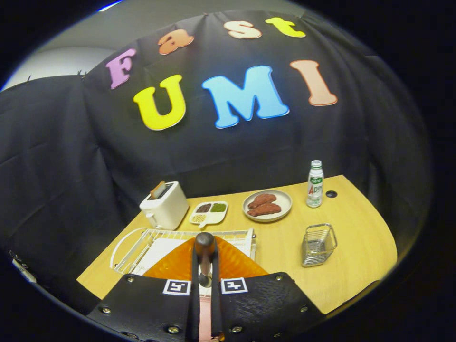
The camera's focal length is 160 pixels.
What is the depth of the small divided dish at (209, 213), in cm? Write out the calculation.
Real size ≈ 16.2 cm
Edge pixels: (190, 216), (226, 212)
Apparent size = √((226 - 190)² + (216 - 212)²) = 36 px
Distance = focal length × real size / apparent size = 160 × 16.2 / 36 = 72.0 cm
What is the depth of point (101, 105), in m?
0.786
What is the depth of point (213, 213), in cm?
65.6
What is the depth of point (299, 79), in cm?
49.3
